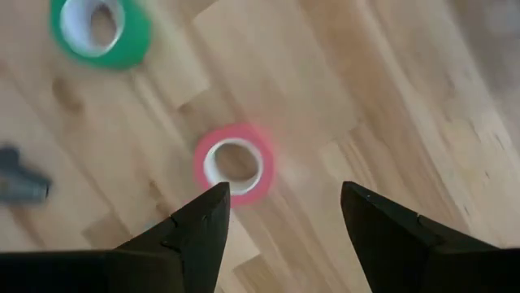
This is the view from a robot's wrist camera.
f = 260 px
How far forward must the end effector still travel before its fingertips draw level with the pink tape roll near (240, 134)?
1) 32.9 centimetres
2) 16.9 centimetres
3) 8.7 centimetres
3

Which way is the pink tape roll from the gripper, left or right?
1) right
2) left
2

